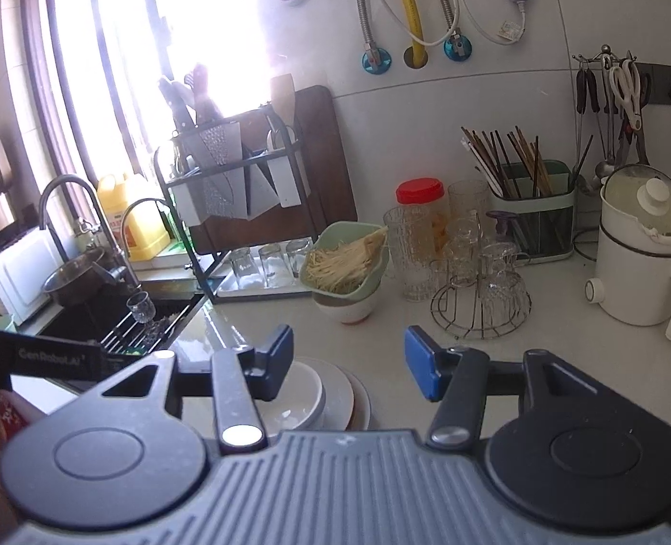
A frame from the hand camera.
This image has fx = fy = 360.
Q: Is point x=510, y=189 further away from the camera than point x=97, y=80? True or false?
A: False
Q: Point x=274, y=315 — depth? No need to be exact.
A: 27 in
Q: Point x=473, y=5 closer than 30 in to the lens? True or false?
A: True
